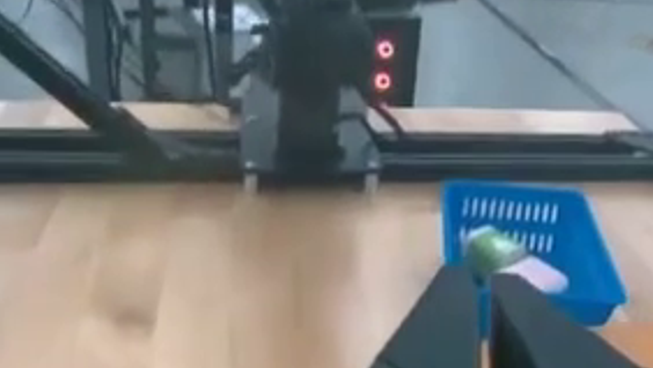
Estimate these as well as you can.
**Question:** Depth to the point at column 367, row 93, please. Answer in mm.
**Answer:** The camera is 682 millimetres from the point at column 367, row 93.

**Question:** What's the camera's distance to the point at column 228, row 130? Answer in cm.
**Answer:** Its depth is about 74.7 centimetres.

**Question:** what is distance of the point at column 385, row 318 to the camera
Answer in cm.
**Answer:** The camera is 51.6 centimetres from the point at column 385, row 318.

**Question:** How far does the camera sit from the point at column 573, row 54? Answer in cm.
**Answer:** 393.8 centimetres.

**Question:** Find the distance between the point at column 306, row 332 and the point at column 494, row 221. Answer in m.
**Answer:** It's about 0.182 metres.

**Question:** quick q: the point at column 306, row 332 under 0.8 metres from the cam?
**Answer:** Yes.

